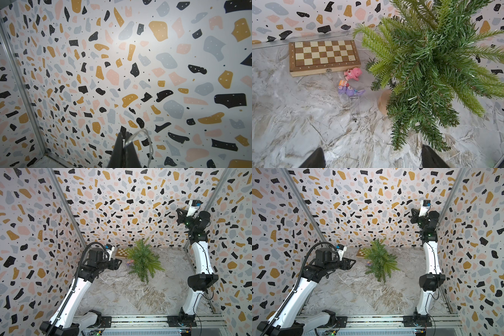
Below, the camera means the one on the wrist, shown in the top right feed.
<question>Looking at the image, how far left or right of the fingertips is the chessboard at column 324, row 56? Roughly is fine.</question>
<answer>left 0.18m</answer>
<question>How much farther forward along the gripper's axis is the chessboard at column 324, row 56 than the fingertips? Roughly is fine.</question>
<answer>approximately 0.39m</answer>
